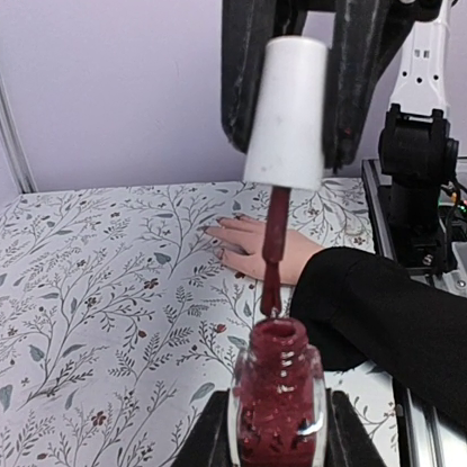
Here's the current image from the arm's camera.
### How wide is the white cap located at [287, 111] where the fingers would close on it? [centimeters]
Somewhere near 1.3 centimeters.

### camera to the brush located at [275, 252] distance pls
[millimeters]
It's 80 millimeters away.

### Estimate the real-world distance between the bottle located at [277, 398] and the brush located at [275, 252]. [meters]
About 0.030 meters.

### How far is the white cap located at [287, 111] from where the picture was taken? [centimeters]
I'd estimate 7.1 centimeters.

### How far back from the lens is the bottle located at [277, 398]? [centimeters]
That's 7.1 centimeters.

